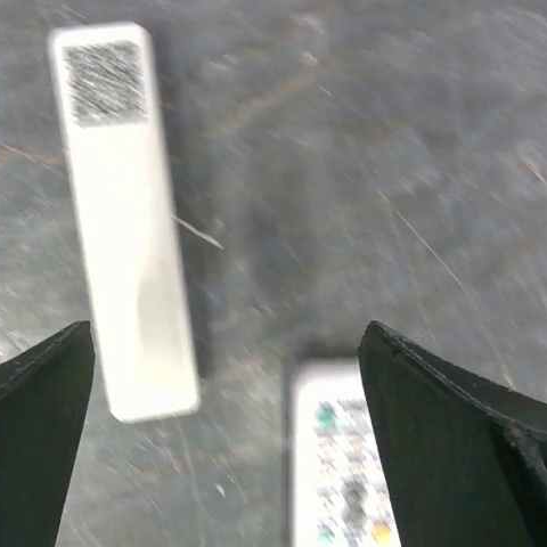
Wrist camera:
Ignoring left-right and up-down, how far ahead of the fingers along the tool axis is the remote control seen at (101, 56)? ~9.3 cm.
The remote control seen at (101, 56) is on the left or the right of the end effector? Left.
